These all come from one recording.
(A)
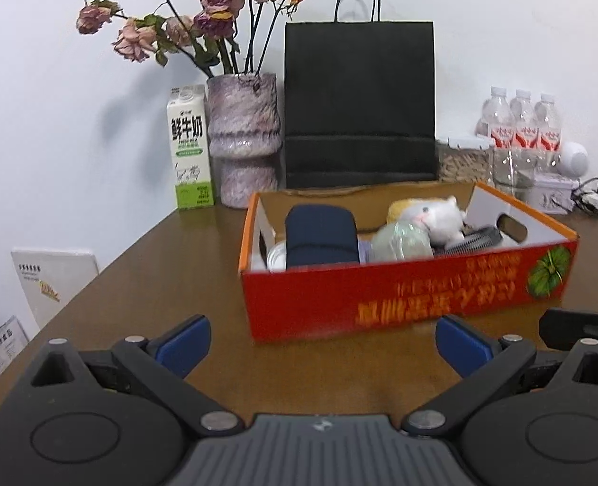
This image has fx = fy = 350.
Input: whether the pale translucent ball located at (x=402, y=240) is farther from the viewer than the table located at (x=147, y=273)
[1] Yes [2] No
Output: [2]
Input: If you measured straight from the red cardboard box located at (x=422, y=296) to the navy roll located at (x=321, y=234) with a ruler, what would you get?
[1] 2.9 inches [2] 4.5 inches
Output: [2]
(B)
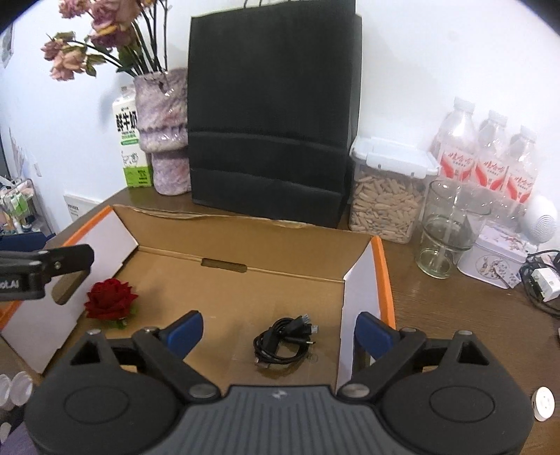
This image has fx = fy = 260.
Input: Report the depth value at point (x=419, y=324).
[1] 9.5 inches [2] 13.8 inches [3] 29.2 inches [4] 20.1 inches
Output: [1]
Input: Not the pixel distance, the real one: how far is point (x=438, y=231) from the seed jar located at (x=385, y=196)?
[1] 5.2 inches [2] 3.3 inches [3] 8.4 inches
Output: [2]
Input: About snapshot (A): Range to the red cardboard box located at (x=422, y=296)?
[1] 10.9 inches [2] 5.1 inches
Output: [1]
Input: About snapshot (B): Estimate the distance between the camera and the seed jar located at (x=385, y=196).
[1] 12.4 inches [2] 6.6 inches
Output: [1]
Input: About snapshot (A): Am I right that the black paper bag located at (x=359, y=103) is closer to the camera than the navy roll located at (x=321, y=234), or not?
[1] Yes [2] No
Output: [2]
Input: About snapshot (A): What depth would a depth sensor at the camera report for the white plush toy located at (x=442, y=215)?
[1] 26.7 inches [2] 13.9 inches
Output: [2]
